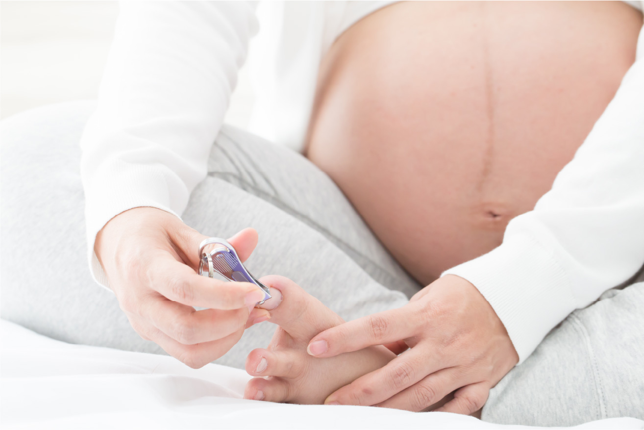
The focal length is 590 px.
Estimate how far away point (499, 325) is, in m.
0.515
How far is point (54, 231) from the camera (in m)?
0.559
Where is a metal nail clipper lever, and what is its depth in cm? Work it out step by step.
Pixel: (226, 263)
Edge pixels: (199, 243), (270, 296)
Span in the image = √((270 − 199)² + (296 − 243)²) = 89 px
Physical span ≈ 5.8 cm
Distance from the camera = focal length × physical span / span in the image = 590 × 5.8 / 89 = 38.4 cm
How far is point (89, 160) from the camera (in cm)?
52.1
